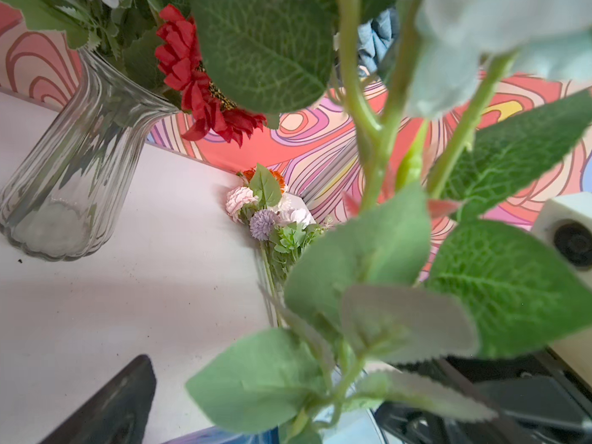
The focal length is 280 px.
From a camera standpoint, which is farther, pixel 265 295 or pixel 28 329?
pixel 265 295

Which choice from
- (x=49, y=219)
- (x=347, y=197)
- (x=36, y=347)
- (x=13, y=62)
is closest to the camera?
(x=36, y=347)

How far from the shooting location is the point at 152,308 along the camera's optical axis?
0.339m

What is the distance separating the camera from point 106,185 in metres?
0.268

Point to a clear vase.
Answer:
(71, 173)

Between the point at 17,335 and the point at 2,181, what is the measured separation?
17.1 centimetres

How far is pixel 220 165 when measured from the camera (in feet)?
2.351

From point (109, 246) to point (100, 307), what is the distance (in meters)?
0.080

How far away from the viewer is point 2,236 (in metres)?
0.270

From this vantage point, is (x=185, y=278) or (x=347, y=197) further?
(x=347, y=197)

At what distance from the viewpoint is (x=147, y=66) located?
0.191 metres

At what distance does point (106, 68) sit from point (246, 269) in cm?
37.4

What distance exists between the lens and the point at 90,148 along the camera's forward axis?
23.8 centimetres

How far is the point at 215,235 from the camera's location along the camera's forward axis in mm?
510

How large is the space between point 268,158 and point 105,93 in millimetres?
591

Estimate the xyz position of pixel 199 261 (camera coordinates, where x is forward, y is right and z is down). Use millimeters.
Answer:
(443, -153, 57)

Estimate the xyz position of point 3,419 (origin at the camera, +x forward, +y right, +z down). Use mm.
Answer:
(205, -215, 135)

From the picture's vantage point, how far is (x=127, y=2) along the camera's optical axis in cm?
14.6
